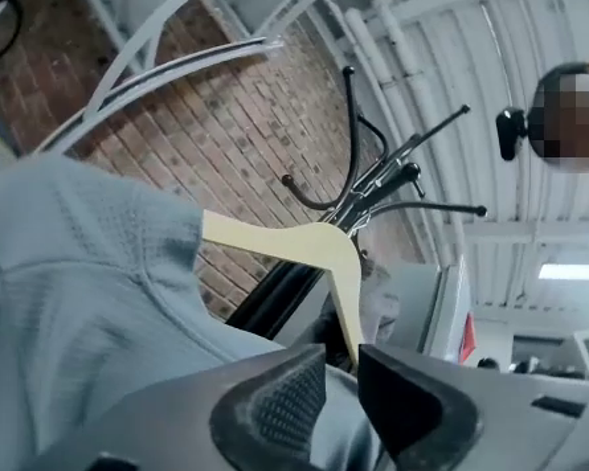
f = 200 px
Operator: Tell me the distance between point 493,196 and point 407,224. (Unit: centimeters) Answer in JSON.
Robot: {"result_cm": 87.3}
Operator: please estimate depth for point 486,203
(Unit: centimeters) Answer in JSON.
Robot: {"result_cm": 130.9}
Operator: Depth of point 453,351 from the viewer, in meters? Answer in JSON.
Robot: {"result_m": 0.326}
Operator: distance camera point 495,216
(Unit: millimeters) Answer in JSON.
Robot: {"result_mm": 1313}
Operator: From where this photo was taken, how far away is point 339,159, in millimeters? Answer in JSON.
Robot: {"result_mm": 1056}
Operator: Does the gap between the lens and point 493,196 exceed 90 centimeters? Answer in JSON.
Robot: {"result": true}
